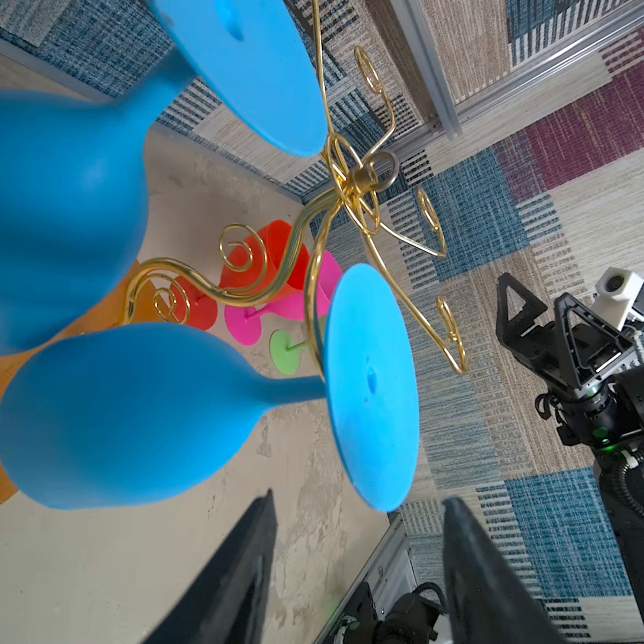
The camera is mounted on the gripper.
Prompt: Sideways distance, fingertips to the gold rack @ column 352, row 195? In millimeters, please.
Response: 6 millimeters to the left

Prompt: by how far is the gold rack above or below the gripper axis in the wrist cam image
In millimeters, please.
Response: 52 millimeters up

